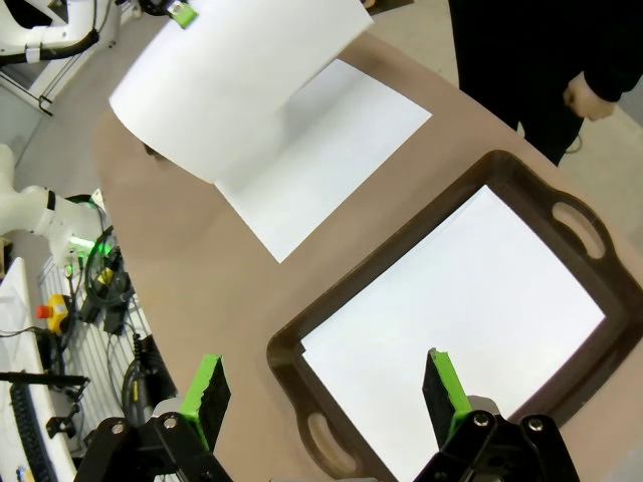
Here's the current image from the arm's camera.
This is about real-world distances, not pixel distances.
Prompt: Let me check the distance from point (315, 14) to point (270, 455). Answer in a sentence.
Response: In the real scene, point (315, 14) and point (270, 455) are separated by 523 mm, point to point.

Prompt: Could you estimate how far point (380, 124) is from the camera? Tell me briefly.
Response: Point (380, 124) is at a depth of 492 mm.

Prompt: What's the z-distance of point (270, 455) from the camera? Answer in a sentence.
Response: In this image, the depth of point (270, 455) is roughly 409 mm.

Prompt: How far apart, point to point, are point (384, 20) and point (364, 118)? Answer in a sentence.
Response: The real-world distance between point (384, 20) and point (364, 118) is approximately 1593 mm.

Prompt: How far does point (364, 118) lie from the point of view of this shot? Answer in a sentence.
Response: Relative to the camera, point (364, 118) sits at a depth of 503 mm.

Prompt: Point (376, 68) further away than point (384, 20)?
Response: No

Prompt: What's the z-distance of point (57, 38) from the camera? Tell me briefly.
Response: The distance between the lens and point (57, 38) is 415 mm.

